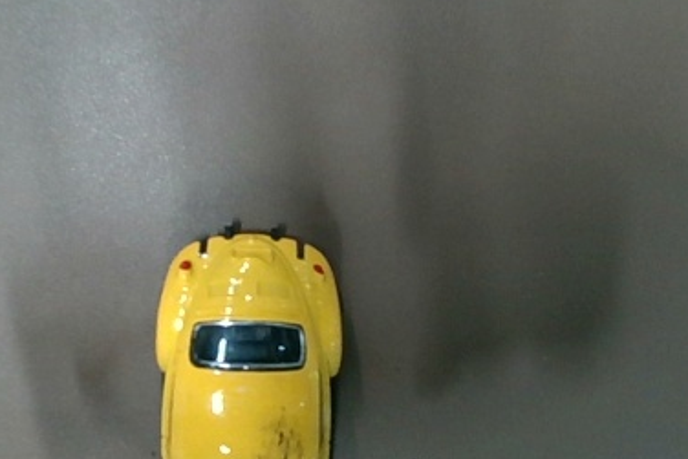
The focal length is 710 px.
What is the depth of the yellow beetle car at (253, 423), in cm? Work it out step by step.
Actual size ≈ 3.9 cm
Endpoints: (161, 421), (329, 426)
Size in pixels = √((329 − 161)² + (426 − 421)²) = 168 px
Depth = focal length × actual size / size in pixels = 710 × 3.9 / 168 = 16.5 cm
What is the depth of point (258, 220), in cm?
17.9
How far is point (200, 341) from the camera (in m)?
0.16
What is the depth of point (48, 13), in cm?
17.2
